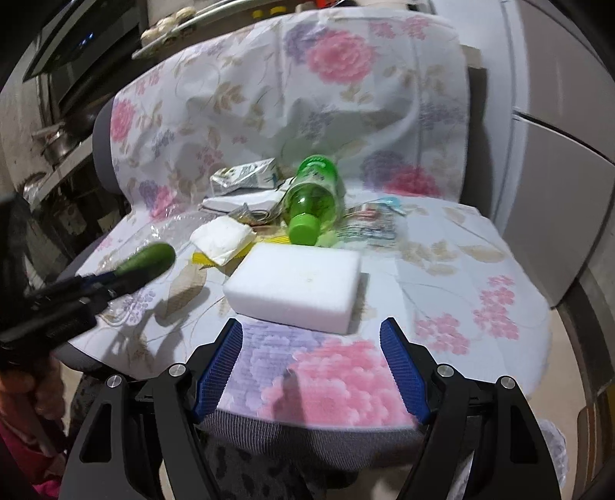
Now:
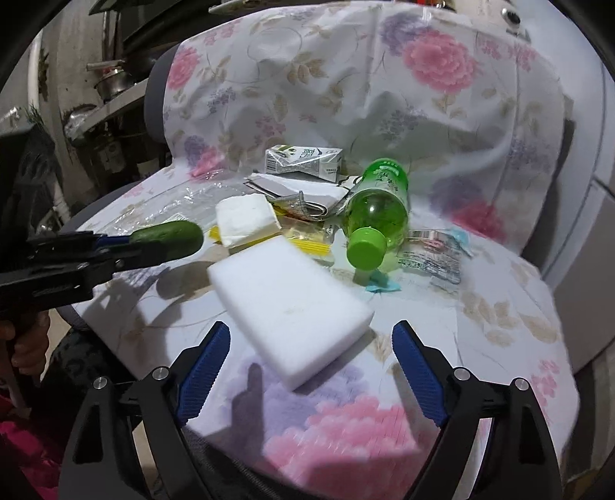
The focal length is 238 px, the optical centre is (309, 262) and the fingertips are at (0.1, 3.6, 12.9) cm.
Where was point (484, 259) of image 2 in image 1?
[418, 213]
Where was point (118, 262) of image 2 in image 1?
[110, 291]
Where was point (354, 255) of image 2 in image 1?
[295, 239]
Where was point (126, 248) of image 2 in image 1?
[114, 280]
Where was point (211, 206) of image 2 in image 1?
[175, 237]
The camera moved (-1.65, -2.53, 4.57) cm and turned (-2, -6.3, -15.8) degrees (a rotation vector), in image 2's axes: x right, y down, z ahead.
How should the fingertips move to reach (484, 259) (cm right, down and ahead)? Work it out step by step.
Match in image 1: (418, 213)
Lens distortion: too large to triangulate
Estimated depth ≈ 22.4 cm
Right of the camera ≈ 20.5 cm
Down from the camera ≈ -0.4 cm
Offset = (right, down, depth) - fingertips = (20.5, -0.4, 22.4) - (0.1, 3.6, 12.9) = (20.4, -4.0, 9.5) cm
Between the fingers? no
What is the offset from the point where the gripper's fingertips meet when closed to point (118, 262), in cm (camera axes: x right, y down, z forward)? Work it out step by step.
Match in image 1: (110, 291)
Lens distortion: too large to triangulate
Estimated depth ≈ 11.6 cm
Right of the camera ≈ -12.2 cm
Down from the camera ≈ 0.0 cm
Offset = (right, down, depth) - fingertips = (-12.2, 0.0, 11.6) - (0.1, 3.6, 12.9) = (-12.3, -3.6, -1.3) cm
Between the fingers? no
